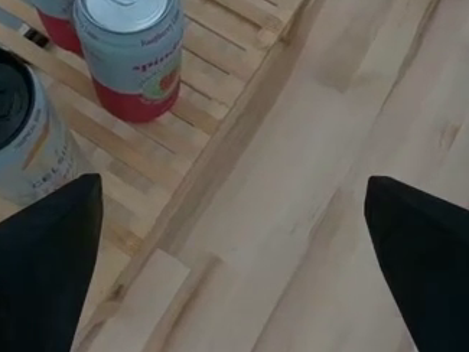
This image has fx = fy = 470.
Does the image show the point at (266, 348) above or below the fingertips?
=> below
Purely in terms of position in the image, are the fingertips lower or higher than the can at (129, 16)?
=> lower
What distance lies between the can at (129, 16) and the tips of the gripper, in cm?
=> 17.3 cm
